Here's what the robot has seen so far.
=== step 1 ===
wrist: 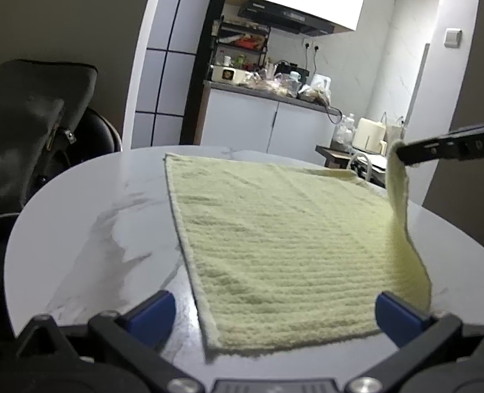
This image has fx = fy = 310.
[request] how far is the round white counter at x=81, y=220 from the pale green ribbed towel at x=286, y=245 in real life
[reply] I get 167 millimetres.
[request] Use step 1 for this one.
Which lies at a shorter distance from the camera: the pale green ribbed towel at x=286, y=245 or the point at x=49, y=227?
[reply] Pretty sure it's the point at x=49, y=227.
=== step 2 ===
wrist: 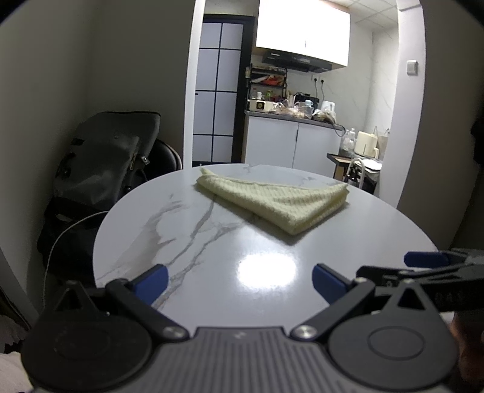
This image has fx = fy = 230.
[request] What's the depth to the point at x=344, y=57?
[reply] 1685 millimetres or so.
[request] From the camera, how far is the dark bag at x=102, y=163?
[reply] It's roughly 604 millimetres from the lens.
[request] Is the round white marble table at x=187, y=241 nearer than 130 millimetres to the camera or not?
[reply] No.
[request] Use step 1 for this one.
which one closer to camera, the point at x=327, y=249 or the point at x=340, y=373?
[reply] The point at x=340, y=373 is in front.
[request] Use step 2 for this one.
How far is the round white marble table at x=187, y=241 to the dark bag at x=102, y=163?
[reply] Around 548 millimetres.
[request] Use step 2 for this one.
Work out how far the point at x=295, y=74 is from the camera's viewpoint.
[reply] Its depth is about 2116 millimetres.
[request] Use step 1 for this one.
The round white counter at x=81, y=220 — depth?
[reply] Estimated at 221 millimetres.
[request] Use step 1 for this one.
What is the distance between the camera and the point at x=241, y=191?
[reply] 341 millimetres, roughly.
